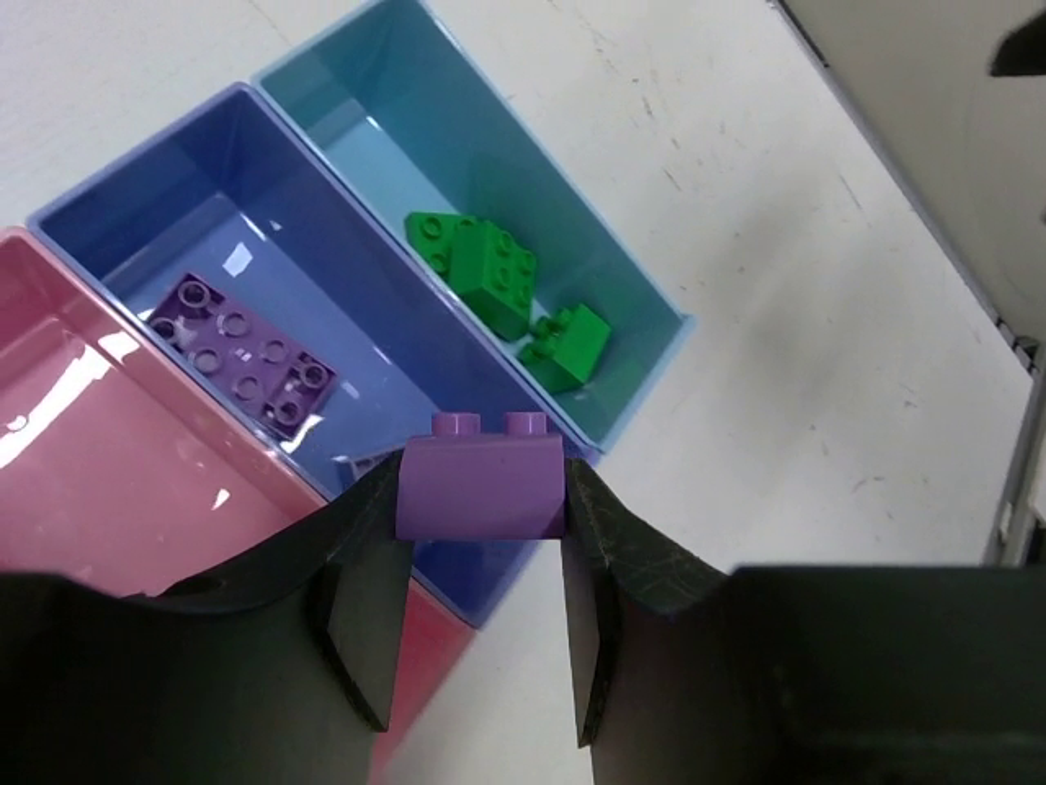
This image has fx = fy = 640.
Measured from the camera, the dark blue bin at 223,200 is 10 in away.
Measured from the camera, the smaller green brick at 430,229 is 11 in away.
